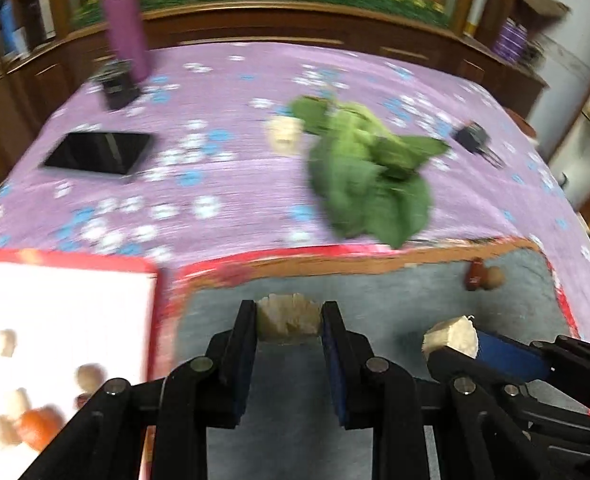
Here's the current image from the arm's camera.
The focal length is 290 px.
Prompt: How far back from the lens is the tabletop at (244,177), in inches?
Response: I'd say 11.0 inches.

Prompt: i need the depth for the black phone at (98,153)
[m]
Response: Somewhere near 0.275 metres.

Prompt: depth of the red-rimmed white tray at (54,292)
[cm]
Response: Somewhere near 18.5 centimetres.

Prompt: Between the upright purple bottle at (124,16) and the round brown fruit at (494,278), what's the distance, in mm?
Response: About 576 millimetres apart.

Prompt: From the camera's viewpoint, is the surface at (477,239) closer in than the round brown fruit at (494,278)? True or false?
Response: False.

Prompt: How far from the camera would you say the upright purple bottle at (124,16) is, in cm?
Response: 28.9 centimetres.

